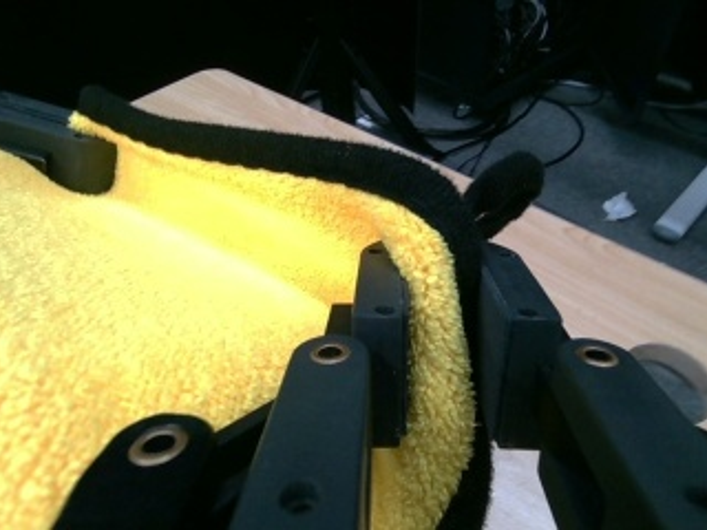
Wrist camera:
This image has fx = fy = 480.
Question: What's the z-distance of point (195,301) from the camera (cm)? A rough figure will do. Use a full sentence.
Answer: Measured from the camera, point (195,301) is 13 centimetres away.

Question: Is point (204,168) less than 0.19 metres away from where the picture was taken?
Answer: yes

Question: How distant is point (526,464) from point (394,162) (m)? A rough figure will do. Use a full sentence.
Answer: distance from point (394,162) to point (526,464) is roughly 0.19 metres

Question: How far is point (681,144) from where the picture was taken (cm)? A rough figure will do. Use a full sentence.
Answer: Point (681,144) sits 139 centimetres from the camera.

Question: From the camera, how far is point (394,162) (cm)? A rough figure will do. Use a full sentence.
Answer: The range from the camera to point (394,162) is 10 centimetres.

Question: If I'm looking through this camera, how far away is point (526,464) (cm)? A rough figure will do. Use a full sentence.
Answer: Along the camera's viewing axis, point (526,464) is 23 centimetres out.

